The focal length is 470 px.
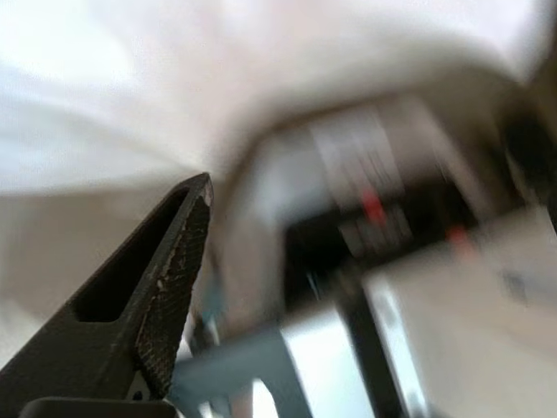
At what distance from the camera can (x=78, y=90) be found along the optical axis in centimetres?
35.4

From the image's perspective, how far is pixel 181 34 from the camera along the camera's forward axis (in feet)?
1.15

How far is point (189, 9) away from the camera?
0.34 meters

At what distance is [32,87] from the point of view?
0.35 m

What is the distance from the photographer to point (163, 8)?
0.34 meters

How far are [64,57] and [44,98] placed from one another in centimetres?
3.4

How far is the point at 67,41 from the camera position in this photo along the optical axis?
0.34 m

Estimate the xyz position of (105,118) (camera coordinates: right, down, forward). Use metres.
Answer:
(-0.128, -0.069, 0.370)

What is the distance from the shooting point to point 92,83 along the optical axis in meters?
0.35

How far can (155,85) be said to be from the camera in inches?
14.19

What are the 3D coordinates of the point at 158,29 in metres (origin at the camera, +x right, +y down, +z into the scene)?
(-0.084, -0.130, 0.347)

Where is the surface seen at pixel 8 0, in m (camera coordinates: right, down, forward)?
(-0.167, -0.131, 0.314)

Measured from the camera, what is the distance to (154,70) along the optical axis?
14.07 inches
